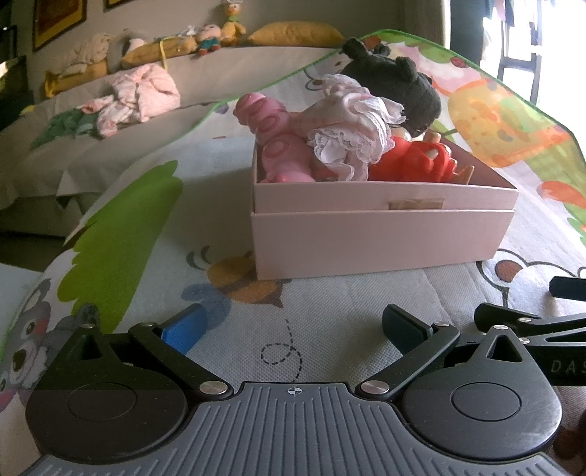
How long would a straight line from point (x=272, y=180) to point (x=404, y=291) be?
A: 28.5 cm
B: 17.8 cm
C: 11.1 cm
C: 11.1 cm
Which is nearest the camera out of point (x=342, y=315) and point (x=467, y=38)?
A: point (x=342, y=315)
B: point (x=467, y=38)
A: point (x=342, y=315)
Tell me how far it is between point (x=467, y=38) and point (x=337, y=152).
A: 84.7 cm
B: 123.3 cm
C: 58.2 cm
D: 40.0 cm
B: 123.3 cm
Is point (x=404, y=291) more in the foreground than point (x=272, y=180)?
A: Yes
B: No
B: No
